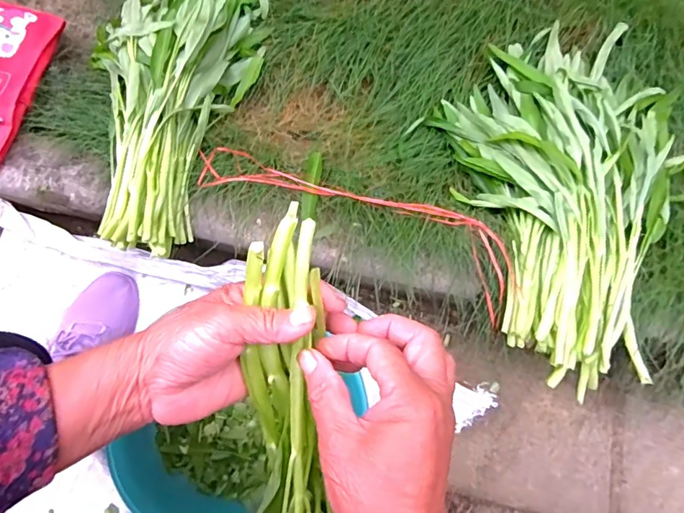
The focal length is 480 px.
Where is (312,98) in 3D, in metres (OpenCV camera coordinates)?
(-0.045, -0.234, 0.681)

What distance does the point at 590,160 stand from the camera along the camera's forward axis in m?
0.609

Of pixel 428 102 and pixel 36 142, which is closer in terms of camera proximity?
pixel 36 142

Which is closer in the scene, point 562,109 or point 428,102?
point 562,109

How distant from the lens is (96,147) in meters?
0.604

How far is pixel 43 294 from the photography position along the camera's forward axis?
2.277 feet

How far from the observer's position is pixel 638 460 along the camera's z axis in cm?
76.6

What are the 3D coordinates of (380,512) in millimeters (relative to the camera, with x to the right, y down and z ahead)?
(17, 119, 242)

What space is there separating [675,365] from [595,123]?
0.324 metres

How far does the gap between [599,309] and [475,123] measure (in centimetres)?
28.4

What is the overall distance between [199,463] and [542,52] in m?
0.769

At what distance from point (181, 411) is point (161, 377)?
0.028 m

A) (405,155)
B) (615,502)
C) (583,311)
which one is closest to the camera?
(583,311)

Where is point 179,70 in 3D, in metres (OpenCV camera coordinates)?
(-0.203, -0.232, 0.558)

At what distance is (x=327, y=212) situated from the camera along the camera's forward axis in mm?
600

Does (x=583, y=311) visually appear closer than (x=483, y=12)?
Yes

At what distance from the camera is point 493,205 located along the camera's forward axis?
0.622 metres

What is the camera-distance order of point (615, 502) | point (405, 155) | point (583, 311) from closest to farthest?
point (583, 311)
point (405, 155)
point (615, 502)

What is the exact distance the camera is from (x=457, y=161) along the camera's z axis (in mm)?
674

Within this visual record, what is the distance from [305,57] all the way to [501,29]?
0.309 m

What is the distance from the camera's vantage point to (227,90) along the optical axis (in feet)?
2.090

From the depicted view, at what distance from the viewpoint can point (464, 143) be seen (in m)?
0.671

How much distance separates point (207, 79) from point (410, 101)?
11.62 inches
